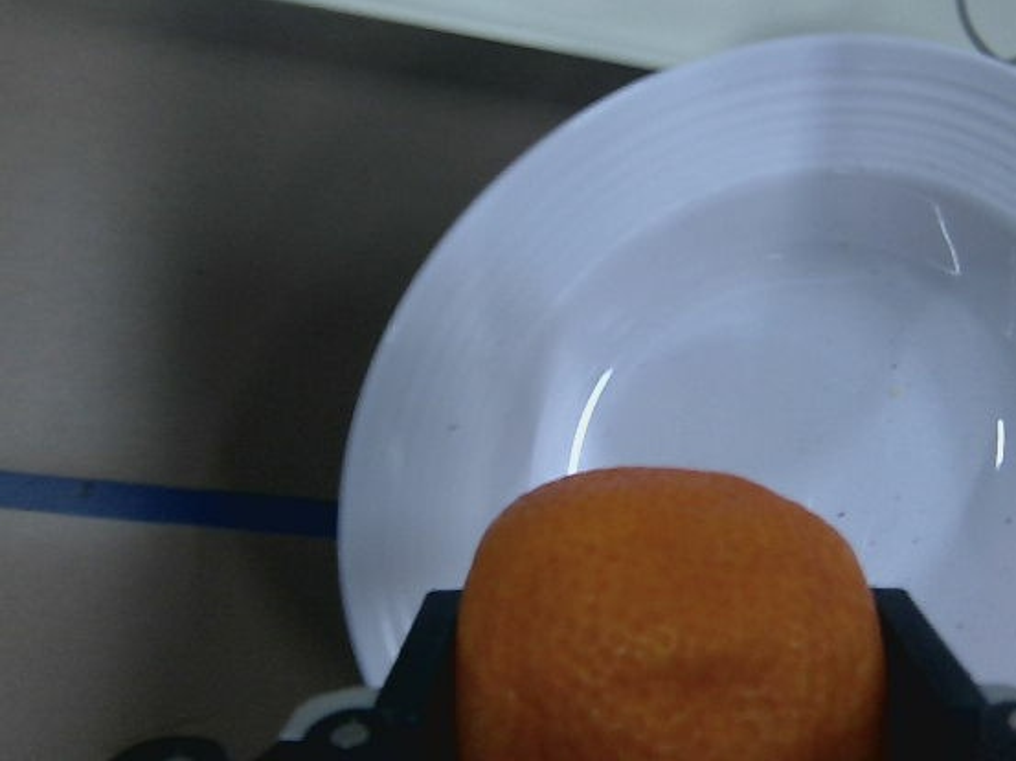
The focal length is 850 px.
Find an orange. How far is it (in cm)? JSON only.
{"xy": [658, 613], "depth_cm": 11.8}
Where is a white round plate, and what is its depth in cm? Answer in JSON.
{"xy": [858, 274], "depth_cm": 19.9}
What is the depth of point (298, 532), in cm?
19.9
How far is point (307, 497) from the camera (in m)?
0.197
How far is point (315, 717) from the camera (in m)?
0.109
